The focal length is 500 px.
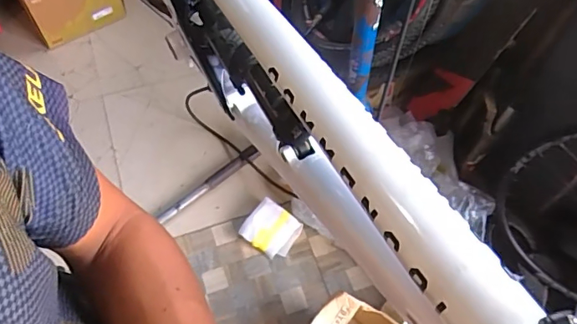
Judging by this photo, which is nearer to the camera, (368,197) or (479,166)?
(368,197)

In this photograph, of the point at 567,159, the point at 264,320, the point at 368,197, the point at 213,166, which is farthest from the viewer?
the point at 213,166

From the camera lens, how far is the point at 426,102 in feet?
4.994

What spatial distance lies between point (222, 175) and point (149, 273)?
3.907 ft

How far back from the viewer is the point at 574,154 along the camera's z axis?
1.111 m

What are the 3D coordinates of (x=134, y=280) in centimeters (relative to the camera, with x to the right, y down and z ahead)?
(-11.3, 8.6, 36.2)

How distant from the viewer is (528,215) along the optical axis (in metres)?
1.289

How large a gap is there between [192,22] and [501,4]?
77.3cm

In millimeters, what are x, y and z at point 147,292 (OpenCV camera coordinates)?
(-101, 94, 356)

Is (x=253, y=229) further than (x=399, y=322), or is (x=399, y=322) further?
(x=253, y=229)

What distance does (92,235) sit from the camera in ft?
1.168

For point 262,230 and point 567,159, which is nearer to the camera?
point 567,159

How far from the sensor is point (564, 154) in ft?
3.684

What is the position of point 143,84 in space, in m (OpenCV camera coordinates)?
(-0.529, -0.282, 1.809)

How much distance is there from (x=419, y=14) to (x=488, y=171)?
0.583 meters

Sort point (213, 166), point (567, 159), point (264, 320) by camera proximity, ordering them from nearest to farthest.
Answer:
point (567, 159), point (264, 320), point (213, 166)

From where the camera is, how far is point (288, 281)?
4.770 ft

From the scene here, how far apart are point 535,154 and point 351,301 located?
1.841 ft

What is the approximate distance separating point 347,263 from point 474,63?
0.650 m

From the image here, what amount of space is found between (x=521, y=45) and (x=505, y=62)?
70 mm

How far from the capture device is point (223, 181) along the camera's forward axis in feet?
5.151

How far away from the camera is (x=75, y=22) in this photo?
1.840 m

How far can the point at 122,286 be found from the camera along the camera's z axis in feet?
1.199
